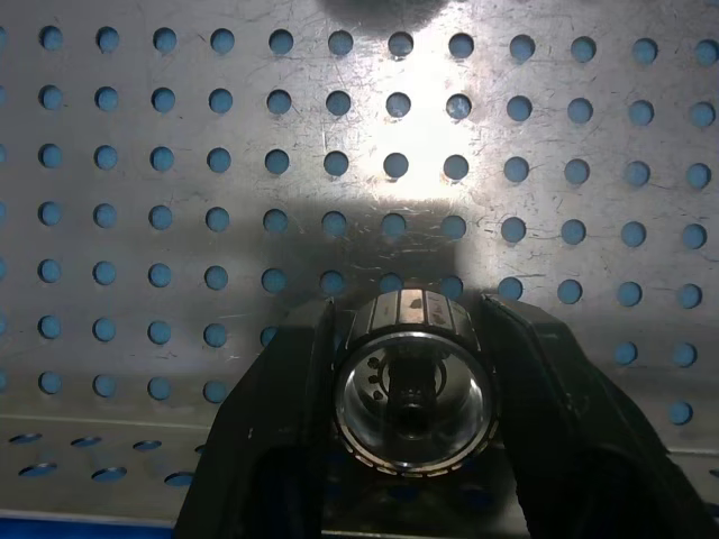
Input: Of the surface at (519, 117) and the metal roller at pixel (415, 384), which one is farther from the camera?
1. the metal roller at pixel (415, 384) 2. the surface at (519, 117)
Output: 2. the surface at (519, 117)
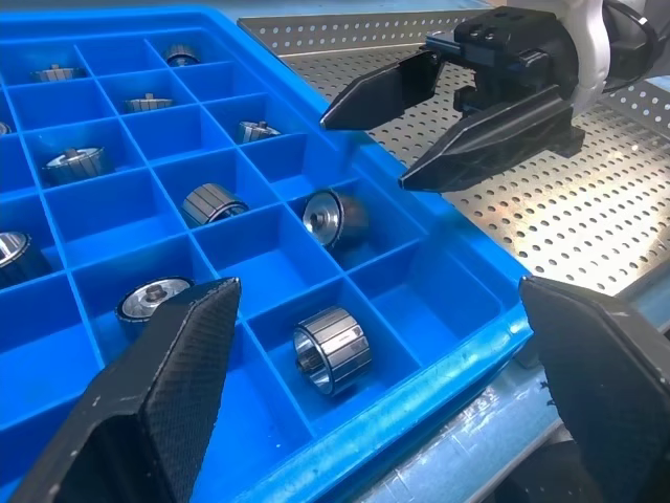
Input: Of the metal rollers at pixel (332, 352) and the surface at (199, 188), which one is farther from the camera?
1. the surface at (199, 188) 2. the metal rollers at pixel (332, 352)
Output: 1. the surface at (199, 188)
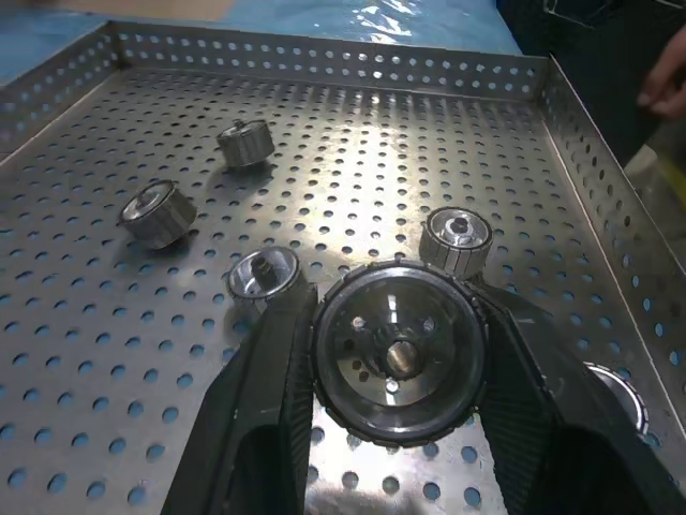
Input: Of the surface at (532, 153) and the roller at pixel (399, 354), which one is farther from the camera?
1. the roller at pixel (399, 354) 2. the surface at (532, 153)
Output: 2. the surface at (532, 153)
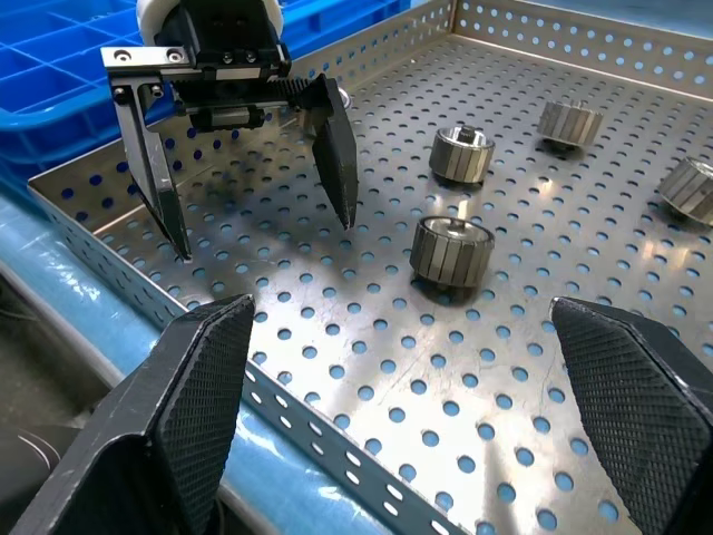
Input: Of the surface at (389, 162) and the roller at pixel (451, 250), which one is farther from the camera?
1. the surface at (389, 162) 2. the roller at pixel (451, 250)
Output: 1. the surface at (389, 162)
